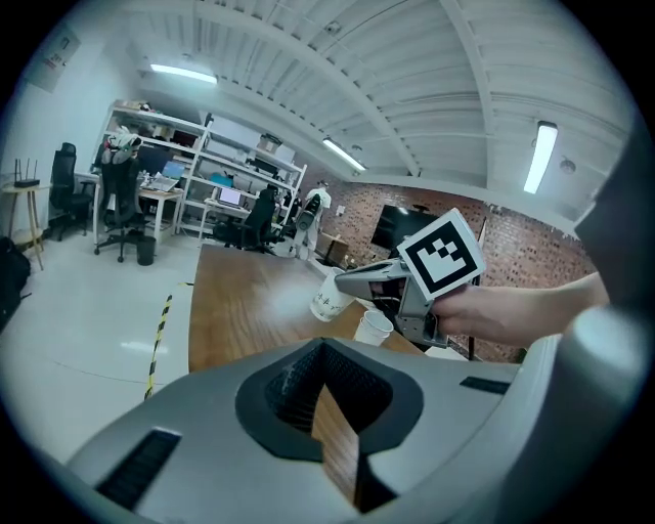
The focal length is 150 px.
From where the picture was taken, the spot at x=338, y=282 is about 0.2 m away.
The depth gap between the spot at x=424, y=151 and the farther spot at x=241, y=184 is 1.4 m.
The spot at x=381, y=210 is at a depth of 3.5 m.
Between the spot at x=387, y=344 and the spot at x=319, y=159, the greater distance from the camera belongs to the spot at x=319, y=159.
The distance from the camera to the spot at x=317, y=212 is 3.1 m.
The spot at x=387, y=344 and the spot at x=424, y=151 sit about 3.4 m from each other.
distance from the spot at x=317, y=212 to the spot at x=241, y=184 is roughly 2.4 m
